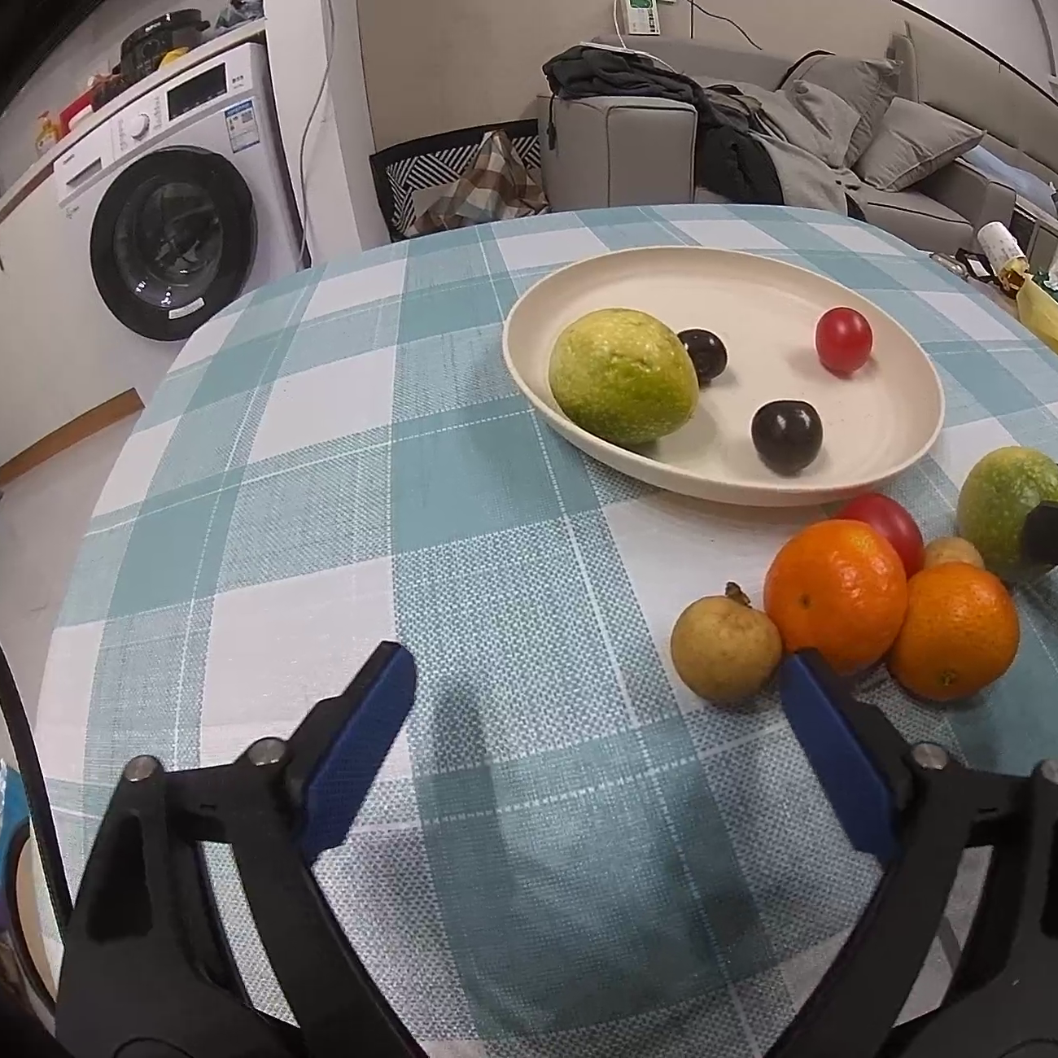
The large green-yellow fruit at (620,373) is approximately 1.8 inches in width.
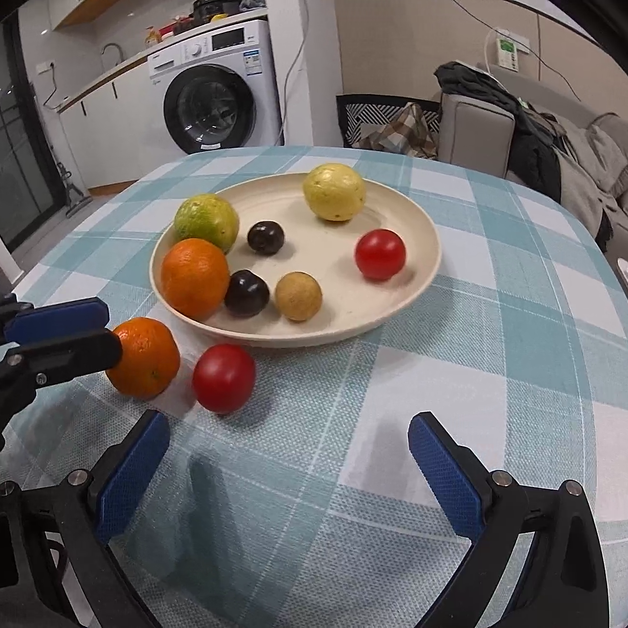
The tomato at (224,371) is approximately 1.1 inches in width.
